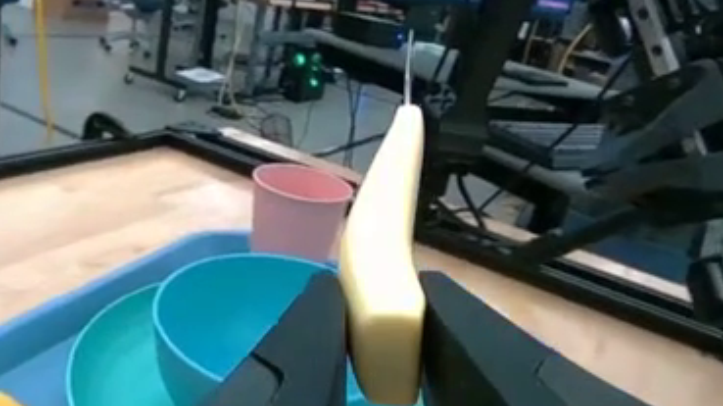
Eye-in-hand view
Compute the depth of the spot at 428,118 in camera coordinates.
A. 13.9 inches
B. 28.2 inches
B.
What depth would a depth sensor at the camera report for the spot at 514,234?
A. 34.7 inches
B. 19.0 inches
A.
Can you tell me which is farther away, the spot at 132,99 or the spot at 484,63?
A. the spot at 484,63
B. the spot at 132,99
B.
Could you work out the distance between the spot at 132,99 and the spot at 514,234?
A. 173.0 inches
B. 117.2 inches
A.
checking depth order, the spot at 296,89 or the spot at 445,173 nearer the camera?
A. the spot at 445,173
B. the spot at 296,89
A.
